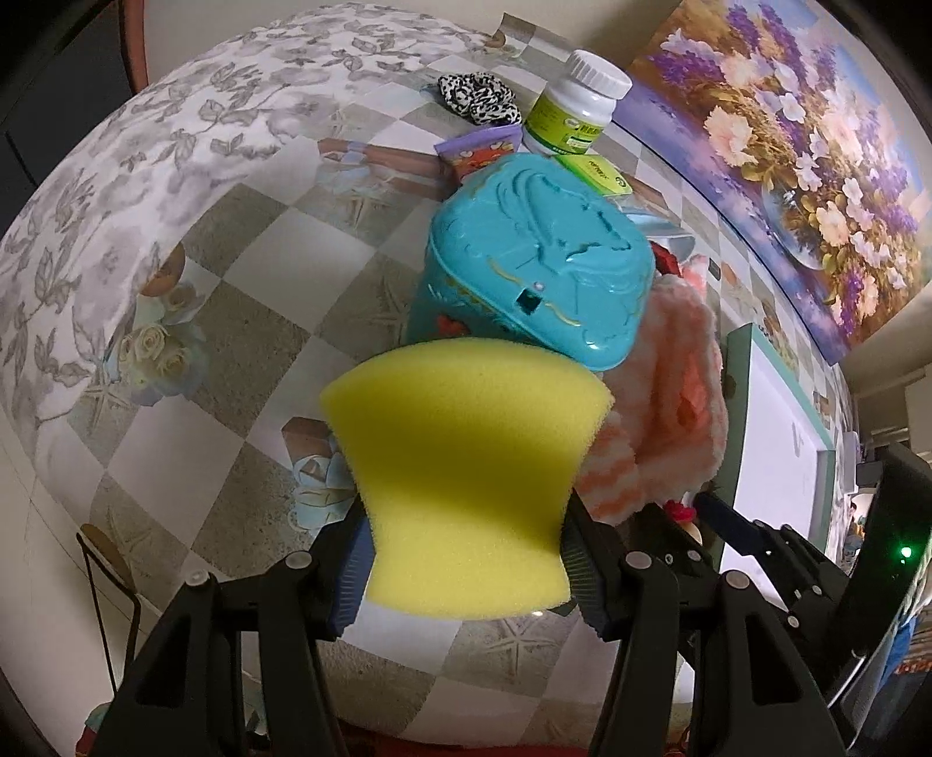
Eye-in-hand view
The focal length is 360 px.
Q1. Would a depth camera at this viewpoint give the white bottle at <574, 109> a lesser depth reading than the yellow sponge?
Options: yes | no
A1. no

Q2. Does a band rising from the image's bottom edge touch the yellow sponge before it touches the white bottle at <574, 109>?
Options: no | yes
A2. yes

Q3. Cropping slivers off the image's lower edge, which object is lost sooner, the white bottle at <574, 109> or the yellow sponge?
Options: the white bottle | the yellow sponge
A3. the yellow sponge

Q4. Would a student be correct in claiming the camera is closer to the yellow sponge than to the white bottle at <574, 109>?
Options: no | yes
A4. yes

